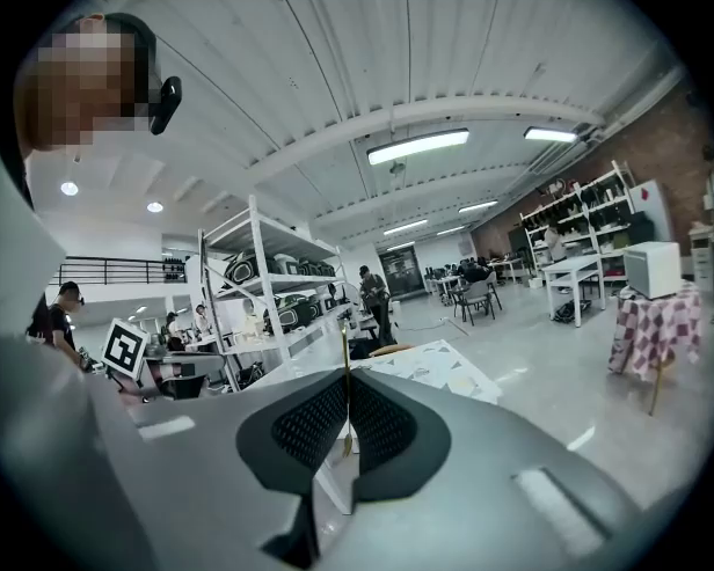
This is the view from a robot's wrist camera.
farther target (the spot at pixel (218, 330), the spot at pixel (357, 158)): The spot at pixel (357, 158).
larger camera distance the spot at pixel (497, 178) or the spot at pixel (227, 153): The spot at pixel (497, 178).
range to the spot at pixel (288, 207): 8.4 feet.
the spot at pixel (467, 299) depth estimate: 9.3 feet.
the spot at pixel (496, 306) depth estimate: 10.4 feet.
